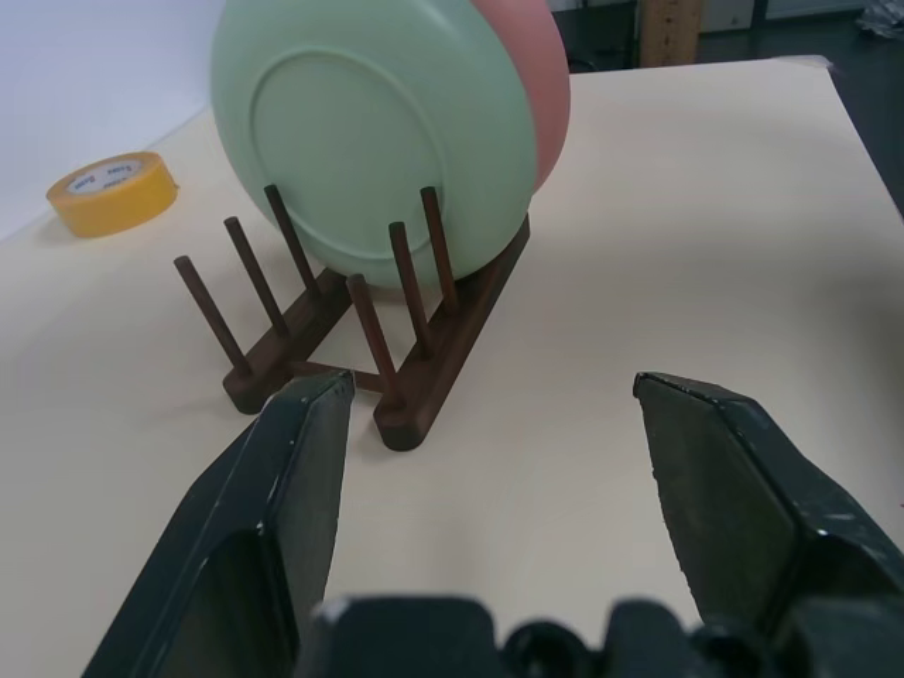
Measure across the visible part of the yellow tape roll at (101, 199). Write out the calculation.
Physical span ≈ 9.8 cm
Edges: (60, 216), (170, 172)
Span in pixels = sqrt((170 - 60)^2 + (216 - 172)^2) = 118 px
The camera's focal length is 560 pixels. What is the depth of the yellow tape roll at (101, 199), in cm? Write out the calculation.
Depth = focal length * physical span / span in pixels = 560 * 9.8 / 118 = 46.5 cm
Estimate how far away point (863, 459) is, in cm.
21.2
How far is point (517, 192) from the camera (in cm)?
26.5
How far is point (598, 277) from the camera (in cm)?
32.4
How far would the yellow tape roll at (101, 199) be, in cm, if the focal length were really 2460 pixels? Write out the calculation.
Depth = focal length * physical span / span in pixels = 2460 * 9.8 / 118 = 204.3 cm
